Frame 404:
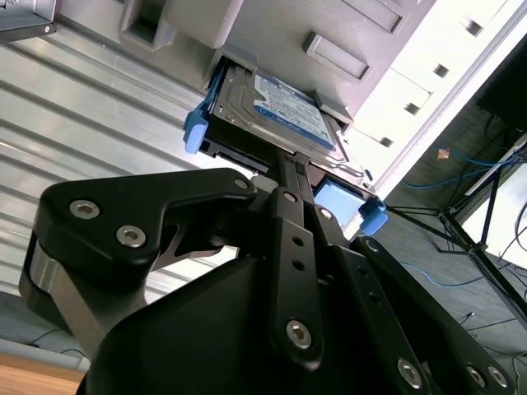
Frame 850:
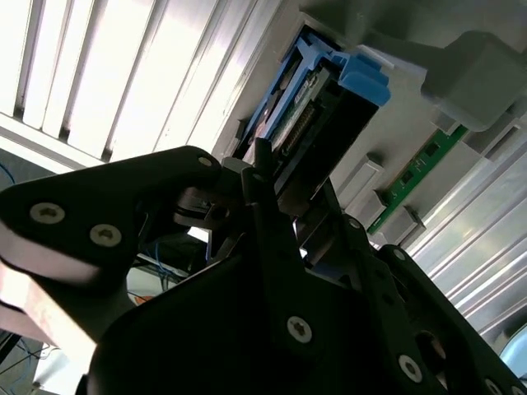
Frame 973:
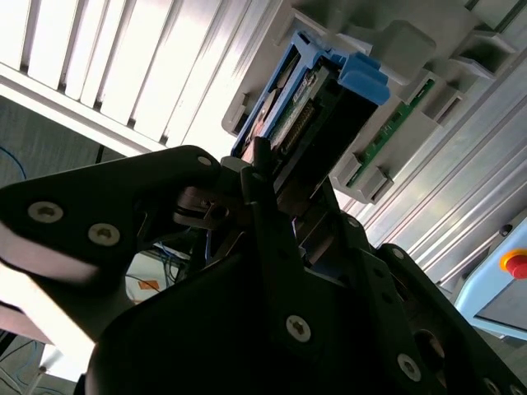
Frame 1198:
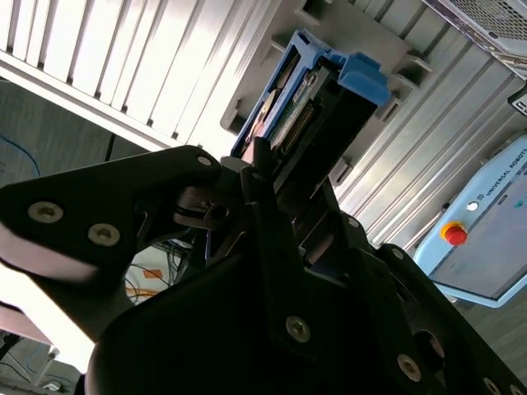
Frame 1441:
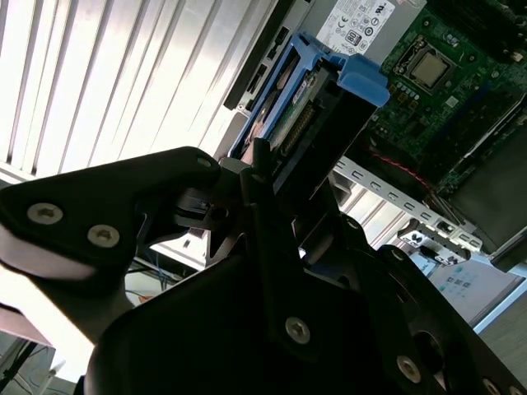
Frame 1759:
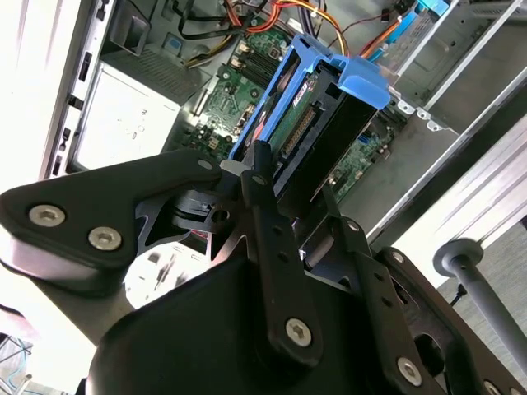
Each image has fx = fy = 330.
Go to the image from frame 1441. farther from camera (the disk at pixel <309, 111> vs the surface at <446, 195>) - The surface at <446, 195>
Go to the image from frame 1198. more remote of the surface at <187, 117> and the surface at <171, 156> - The surface at <187, 117>
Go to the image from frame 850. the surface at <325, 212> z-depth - 129 millimeters
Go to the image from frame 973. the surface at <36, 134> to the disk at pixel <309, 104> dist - 1480 millimeters
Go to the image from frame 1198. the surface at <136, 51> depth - 429 millimeters
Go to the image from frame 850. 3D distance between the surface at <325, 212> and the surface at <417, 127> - 185 millimeters
